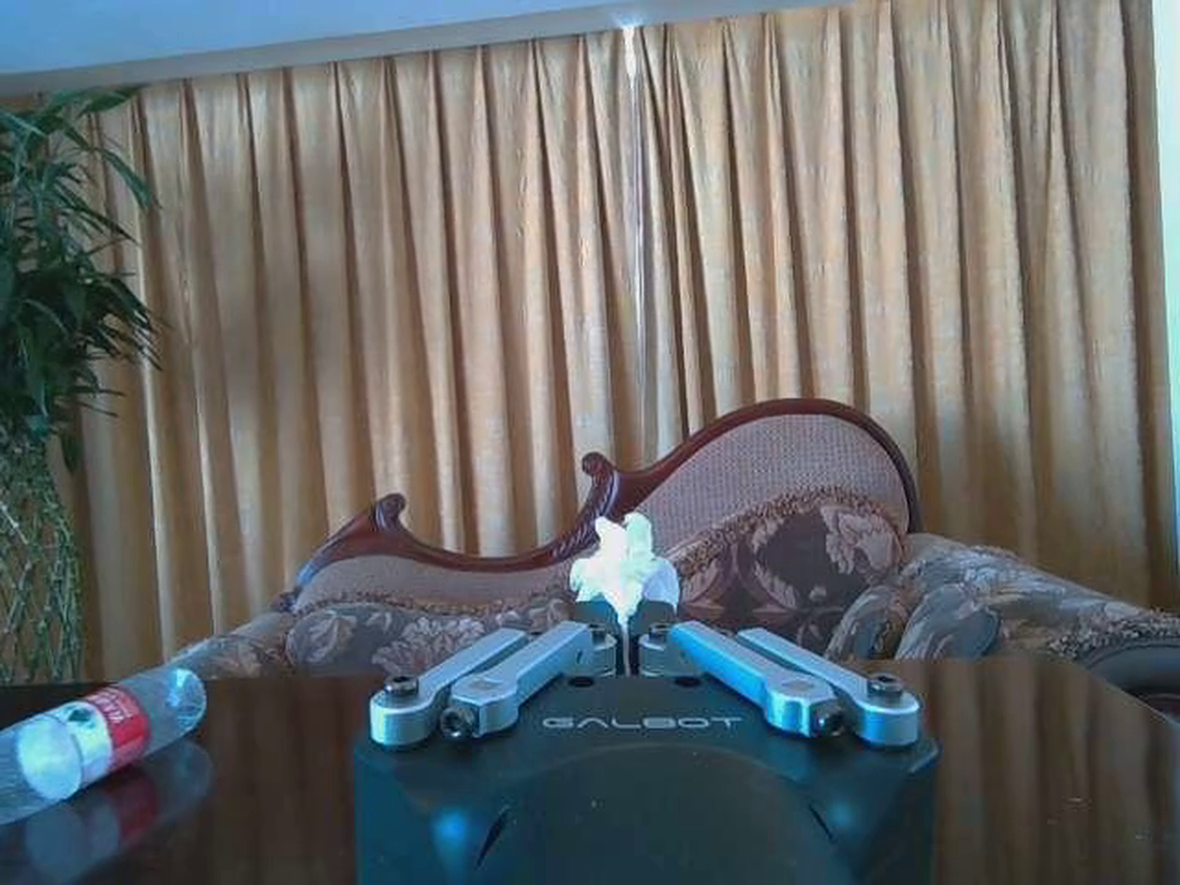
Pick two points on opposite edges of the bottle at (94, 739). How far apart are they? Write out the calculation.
Real size: about 6.1 cm
Opposite edges: (77, 699), (110, 773)
Size in the image = sqrt((110 - 77)^2 + (773 - 699)^2) = 81 px
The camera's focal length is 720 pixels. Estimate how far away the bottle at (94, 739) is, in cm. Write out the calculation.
Depth = focal length * real size / size in the image = 720 * 6.1 / 81 = 54.2 cm
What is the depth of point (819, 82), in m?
2.373
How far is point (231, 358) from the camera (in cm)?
254.0
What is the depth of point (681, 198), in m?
2.405
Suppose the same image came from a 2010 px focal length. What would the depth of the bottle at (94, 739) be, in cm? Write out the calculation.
Depth = focal length * real size / size in the image = 2010 * 6.1 / 81 = 151.4 cm
